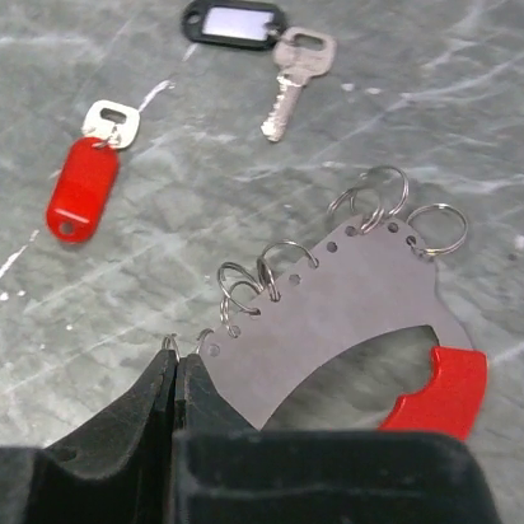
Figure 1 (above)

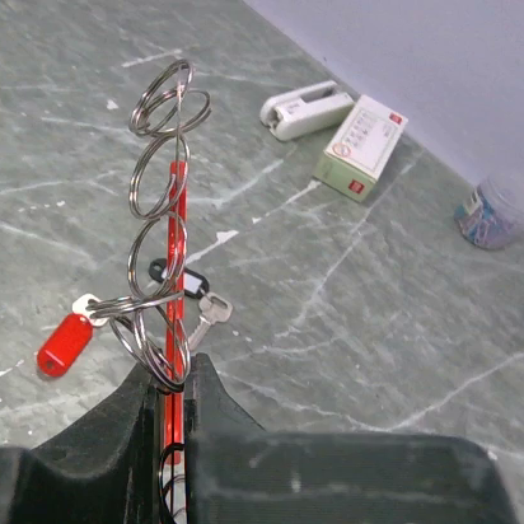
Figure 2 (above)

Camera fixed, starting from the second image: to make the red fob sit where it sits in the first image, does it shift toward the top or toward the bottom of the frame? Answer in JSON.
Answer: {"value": "toward the top"}
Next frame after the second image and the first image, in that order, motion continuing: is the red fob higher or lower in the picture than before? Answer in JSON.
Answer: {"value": "higher"}
